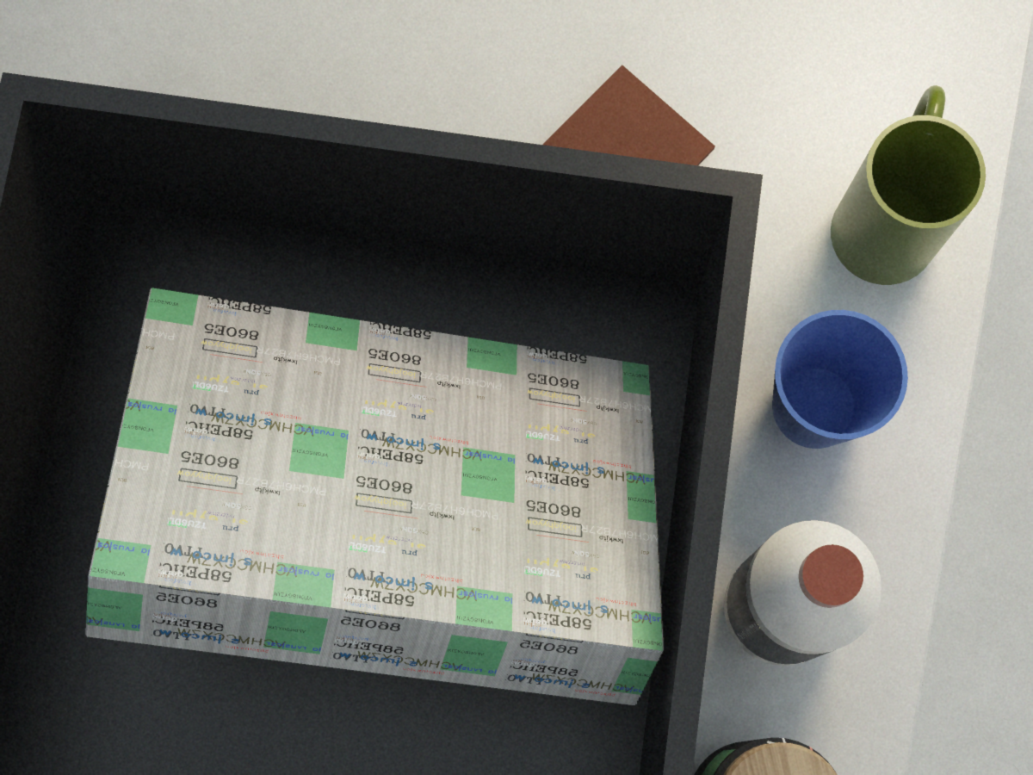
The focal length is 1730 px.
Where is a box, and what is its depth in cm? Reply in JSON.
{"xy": [381, 503], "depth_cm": 89.2}
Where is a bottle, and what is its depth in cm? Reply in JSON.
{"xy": [803, 594], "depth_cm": 86.9}
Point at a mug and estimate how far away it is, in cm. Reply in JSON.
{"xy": [916, 188], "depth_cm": 105.6}
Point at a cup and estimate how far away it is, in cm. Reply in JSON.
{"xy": [837, 379], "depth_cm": 104.1}
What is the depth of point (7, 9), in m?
1.098
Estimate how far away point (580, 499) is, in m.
0.922
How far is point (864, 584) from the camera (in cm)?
88.2
